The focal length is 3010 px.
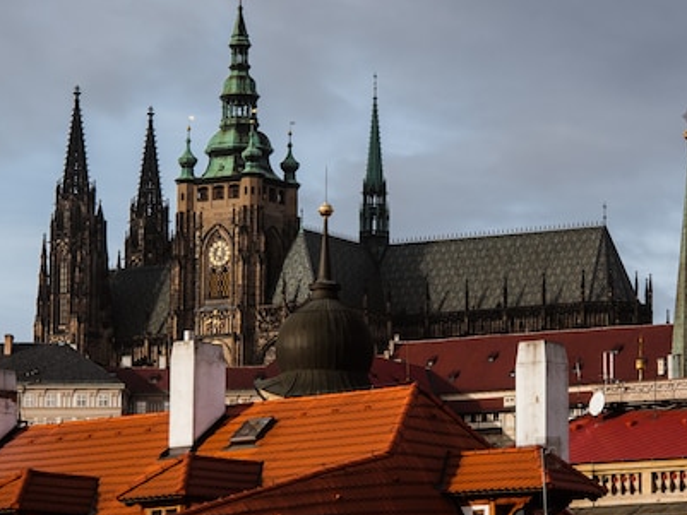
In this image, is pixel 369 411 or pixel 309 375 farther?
pixel 309 375

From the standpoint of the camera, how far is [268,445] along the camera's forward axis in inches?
2027

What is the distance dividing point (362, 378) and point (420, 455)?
2035 centimetres

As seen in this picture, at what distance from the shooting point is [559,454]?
5125 centimetres

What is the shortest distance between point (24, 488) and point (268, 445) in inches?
168

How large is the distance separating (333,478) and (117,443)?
9588mm

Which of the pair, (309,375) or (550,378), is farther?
(309,375)

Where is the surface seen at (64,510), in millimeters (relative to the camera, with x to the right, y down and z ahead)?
(-4822, 4379, 52178)

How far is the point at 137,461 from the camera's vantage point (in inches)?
2131

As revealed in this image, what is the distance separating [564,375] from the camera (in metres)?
51.8

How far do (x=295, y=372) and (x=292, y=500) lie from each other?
880 inches

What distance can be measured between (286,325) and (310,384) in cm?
274

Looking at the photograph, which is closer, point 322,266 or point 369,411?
point 369,411

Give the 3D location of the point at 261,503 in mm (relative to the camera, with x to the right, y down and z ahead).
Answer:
(-1218, 3654, 44706)

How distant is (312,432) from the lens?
2015 inches

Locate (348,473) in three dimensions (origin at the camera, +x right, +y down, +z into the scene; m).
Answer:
(0.08, 3.35, 46.81)

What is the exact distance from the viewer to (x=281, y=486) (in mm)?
45325

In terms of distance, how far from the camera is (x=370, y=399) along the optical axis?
5114 cm

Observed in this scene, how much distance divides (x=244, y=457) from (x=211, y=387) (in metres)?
3.73

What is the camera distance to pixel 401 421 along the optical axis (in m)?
49.3

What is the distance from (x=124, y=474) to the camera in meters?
53.7
